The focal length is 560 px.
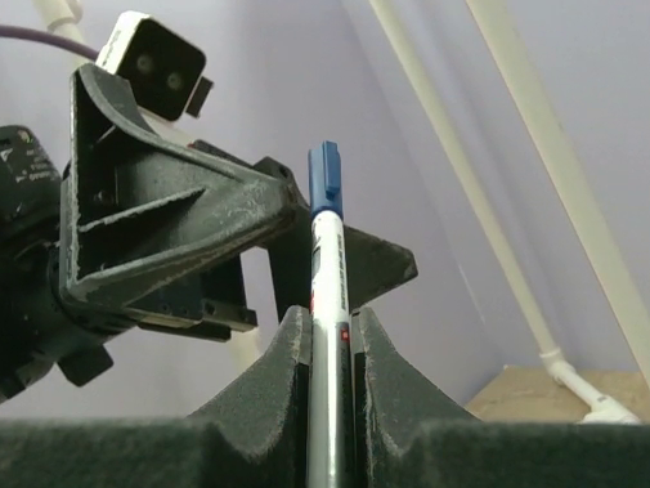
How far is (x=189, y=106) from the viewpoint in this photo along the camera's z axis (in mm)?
299

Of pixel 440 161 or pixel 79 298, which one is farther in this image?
pixel 440 161

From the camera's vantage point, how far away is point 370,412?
0.086 m

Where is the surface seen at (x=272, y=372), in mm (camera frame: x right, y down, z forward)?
(-9, 23, 99)

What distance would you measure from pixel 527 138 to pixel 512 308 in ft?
0.982

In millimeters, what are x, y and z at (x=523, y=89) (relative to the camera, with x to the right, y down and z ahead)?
(159, -123, 445)

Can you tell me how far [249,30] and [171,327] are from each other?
733mm

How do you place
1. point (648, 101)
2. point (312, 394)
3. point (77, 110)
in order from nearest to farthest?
point (312, 394)
point (77, 110)
point (648, 101)

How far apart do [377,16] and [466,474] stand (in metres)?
0.873

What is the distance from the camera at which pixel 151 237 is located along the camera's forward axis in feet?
0.641

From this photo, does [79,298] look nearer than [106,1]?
Yes

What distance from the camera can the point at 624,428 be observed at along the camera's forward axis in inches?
1.34

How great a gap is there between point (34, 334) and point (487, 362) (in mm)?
854

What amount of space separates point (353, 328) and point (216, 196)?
71 millimetres

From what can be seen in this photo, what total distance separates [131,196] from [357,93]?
787mm

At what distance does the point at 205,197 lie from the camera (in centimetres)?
18.5

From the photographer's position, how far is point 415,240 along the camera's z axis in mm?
960

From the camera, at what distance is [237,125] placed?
0.836m

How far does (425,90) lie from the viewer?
2.757ft

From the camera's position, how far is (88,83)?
0.726ft

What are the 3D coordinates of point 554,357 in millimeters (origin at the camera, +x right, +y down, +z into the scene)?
(351, 174, 839)

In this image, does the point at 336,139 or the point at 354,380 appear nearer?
the point at 354,380

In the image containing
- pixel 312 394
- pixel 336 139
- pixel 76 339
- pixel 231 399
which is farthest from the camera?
pixel 336 139
